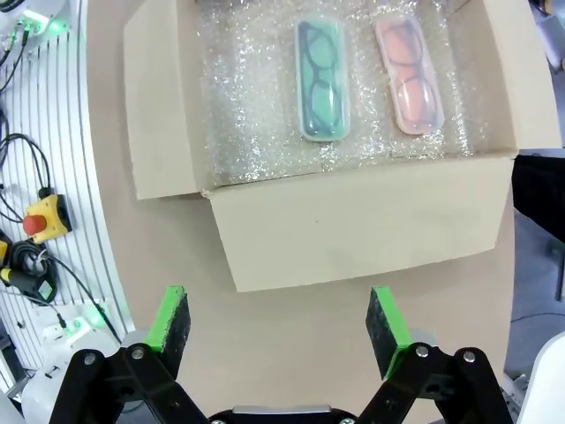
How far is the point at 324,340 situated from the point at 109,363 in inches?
15.09

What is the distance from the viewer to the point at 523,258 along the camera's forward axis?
4.278ft

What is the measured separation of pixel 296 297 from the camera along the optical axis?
42.1cm

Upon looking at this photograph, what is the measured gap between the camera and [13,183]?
545mm

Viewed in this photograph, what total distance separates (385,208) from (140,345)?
278mm

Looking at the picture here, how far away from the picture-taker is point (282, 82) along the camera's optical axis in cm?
37.3

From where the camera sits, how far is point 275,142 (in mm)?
382

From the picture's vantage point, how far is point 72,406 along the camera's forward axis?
6.3 cm

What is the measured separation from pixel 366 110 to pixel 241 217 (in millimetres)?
208

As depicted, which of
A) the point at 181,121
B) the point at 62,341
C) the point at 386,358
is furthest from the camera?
the point at 62,341

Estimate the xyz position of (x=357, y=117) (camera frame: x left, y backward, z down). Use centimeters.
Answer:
(-9.4, -38.0, -12.7)

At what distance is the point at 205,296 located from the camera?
42.1cm

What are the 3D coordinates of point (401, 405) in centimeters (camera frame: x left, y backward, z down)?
(-3.2, -7.1, 5.0)

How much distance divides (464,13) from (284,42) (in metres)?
0.250

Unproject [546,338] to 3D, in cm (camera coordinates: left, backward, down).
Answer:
(-160.9, -137.2, 73.1)

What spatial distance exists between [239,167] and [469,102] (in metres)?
0.313

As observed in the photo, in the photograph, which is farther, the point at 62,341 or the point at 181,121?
the point at 62,341

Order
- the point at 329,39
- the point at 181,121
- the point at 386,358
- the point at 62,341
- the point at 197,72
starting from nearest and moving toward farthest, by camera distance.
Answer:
the point at 386,358 → the point at 181,121 → the point at 197,72 → the point at 329,39 → the point at 62,341

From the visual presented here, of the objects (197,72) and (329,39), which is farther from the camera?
(329,39)

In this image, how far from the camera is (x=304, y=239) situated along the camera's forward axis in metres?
0.335

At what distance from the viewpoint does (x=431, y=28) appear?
1.179 feet

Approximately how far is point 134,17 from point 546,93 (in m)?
0.542
